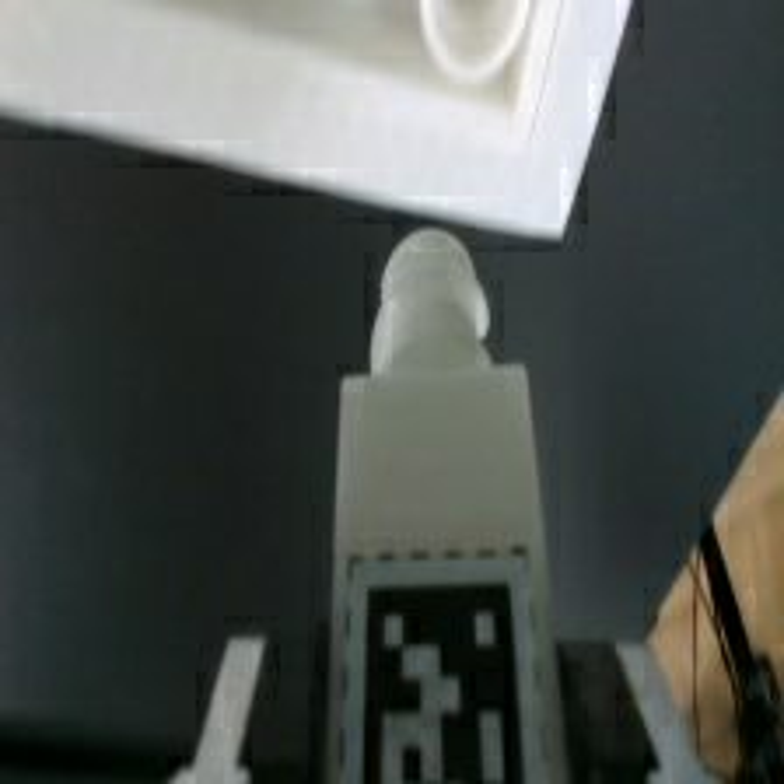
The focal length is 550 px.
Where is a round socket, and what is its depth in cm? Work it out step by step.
Position in the image: (477, 33)
Endpoints: (428, 43), (516, 43)
Apparent size = 516 − 428 = 88 px
True size ≈ 2.8 cm
Depth = focal length × true size / apparent size = 550 × 2.8 / 88 = 17.5 cm
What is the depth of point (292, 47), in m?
0.17
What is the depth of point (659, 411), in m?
0.28
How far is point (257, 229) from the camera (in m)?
0.23
